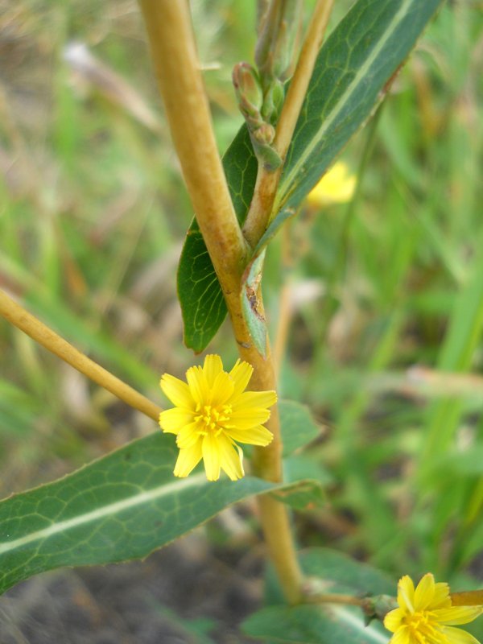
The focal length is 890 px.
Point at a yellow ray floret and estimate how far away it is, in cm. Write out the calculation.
Position in the image: (216, 418)
Edge pixels: (211, 479), (219, 357)
Span in pixels = √((219 - 211)² + (479 - 357)²) = 122 px
Actual span ≈ 1.4 cm
Distance = focal length · actual span / span in pixels = 890 · 1.4 / 122 = 10.2 cm
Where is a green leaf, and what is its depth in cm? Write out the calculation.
Position in the image: (199, 259)
Edge pixels: (187, 346), (245, 127)
Span in pixels = √((245 - 187)² + (346 - 127)²) = 227 px
Actual span ≈ 2.4 cm
Distance = focal length · actual span / span in pixels = 890 · 2.4 / 227 = 9.4 cm
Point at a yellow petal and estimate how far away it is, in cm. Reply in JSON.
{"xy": [251, 435], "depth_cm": 9.7}
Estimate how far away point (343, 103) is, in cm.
9.4
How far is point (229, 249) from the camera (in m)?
0.087
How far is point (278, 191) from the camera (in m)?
0.090
